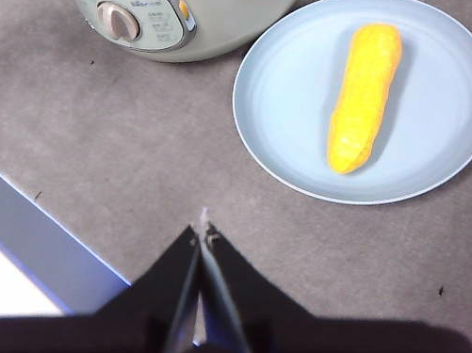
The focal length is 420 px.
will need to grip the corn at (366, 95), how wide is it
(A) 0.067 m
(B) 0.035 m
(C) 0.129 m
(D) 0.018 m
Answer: B
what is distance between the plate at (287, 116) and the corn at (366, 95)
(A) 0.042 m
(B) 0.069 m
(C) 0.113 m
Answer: B
